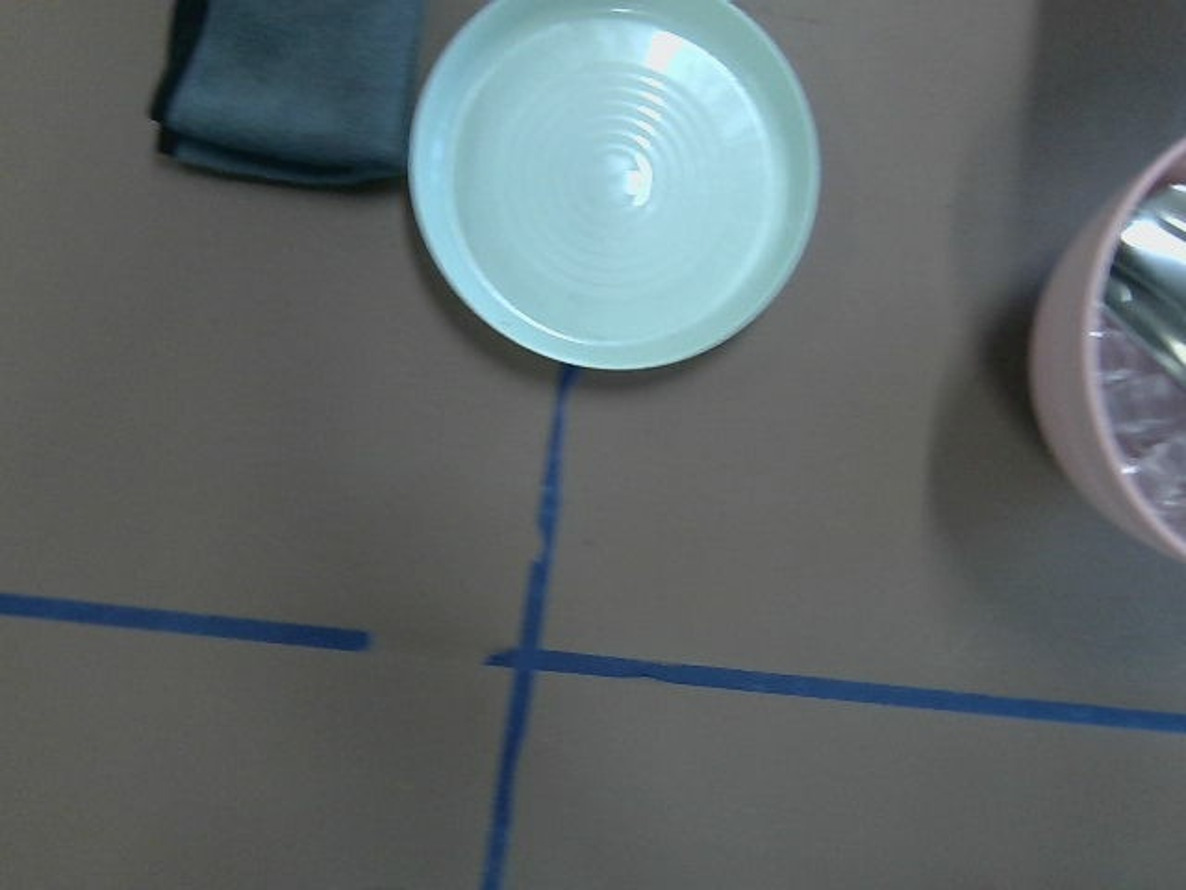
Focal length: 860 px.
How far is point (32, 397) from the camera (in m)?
0.38
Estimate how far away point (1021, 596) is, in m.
0.43
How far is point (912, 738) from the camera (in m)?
0.42
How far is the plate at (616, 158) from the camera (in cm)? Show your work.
Real size ≈ 18.9 cm
Edge pixels: (410, 184), (818, 184)
Size in pixels = 818 - 410 = 408 px
Distance = focal length × real size / size in pixels = 860 × 18.9 / 408 = 39.8 cm
